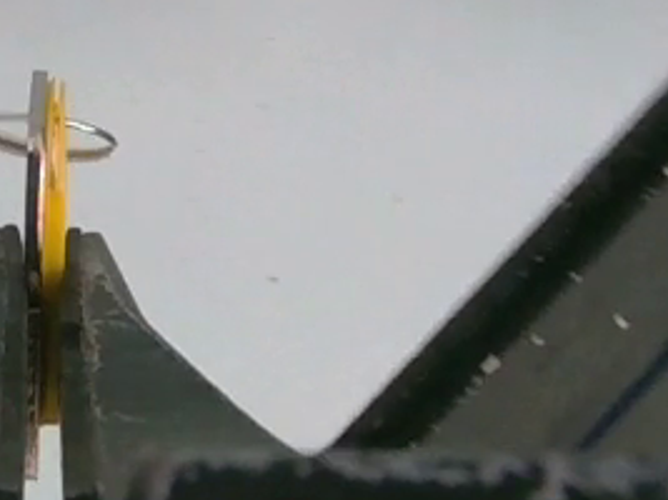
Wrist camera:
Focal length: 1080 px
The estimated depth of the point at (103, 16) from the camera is 13.4 inches.
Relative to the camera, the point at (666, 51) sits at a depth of 17.7 inches.
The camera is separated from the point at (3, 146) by 13.3 inches.
